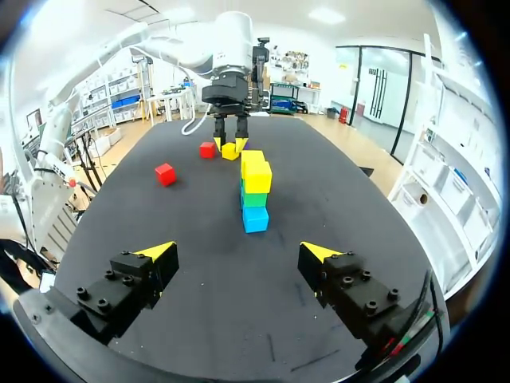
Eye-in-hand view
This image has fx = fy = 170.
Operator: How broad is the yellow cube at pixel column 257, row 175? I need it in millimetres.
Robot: 31 millimetres.
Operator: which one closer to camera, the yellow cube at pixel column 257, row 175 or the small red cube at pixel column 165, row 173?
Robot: The yellow cube.
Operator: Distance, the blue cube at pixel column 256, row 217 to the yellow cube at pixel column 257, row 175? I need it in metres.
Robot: 0.06 metres.
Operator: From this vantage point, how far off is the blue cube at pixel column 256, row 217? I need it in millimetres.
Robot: 219 millimetres.
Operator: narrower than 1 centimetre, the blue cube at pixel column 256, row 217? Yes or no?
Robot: No.
